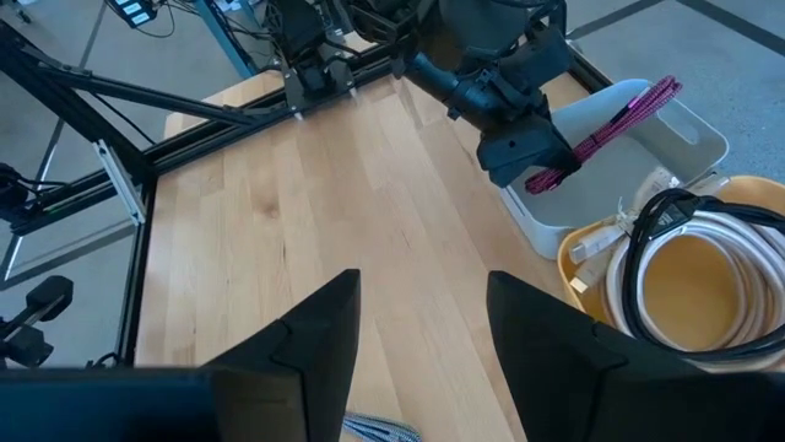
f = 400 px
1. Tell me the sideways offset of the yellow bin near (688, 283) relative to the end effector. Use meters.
0.271 right
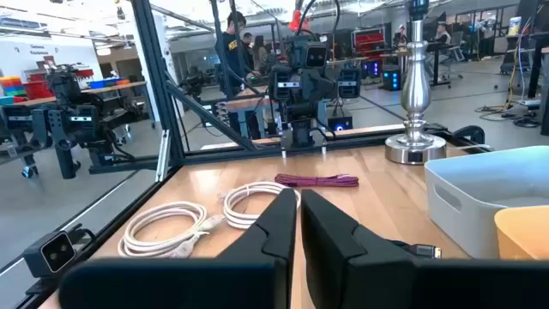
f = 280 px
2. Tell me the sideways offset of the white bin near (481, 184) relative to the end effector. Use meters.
0.303 right
